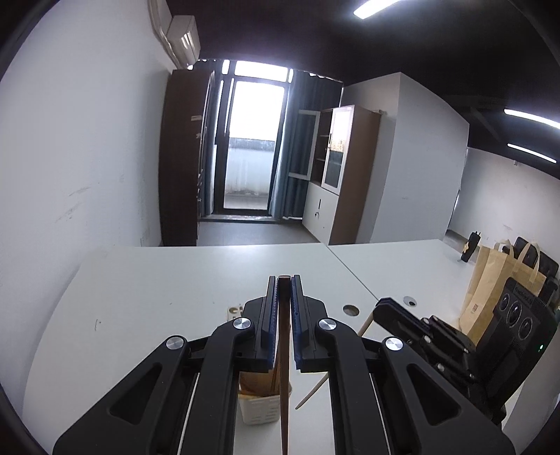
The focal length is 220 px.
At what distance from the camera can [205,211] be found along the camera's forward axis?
10.344 ft

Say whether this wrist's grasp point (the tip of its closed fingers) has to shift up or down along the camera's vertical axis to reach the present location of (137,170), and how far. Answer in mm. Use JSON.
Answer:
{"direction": "up", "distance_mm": 512}

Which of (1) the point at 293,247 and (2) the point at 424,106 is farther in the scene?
(2) the point at 424,106

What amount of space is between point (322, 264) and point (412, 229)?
225.5cm

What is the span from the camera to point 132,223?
136.8cm

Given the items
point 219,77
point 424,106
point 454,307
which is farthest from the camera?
point 219,77

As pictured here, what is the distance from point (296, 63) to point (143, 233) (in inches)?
114.11

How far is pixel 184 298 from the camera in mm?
615

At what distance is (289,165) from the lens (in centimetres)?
313.3

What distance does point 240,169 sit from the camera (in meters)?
3.252

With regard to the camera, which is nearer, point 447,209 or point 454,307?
point 454,307

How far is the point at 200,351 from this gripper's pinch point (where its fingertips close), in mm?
67

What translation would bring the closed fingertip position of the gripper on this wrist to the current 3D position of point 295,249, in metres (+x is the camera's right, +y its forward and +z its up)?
(0.060, 0.903, -0.051)

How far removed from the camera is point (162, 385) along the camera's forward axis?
51 mm

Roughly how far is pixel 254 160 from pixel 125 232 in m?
2.392

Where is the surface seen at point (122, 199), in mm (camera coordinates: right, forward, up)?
(-1095, 1155, 220)

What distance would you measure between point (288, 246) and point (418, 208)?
2263mm

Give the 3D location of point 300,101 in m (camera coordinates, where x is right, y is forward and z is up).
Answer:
(0.267, 2.764, 1.932)

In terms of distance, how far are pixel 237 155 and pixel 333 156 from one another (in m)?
1.505

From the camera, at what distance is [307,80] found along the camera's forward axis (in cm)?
264.7

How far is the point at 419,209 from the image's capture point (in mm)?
2428

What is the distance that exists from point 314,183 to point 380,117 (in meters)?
1.312

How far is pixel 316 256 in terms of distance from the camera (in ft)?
3.294

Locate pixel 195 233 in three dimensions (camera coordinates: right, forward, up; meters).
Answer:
(-1.020, 2.369, -0.024)

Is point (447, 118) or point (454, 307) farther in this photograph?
point (447, 118)

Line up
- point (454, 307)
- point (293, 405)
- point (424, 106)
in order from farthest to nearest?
point (424, 106), point (454, 307), point (293, 405)

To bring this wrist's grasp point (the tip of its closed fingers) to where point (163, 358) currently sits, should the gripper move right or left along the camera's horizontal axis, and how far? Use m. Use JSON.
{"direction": "left", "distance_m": 0.045}
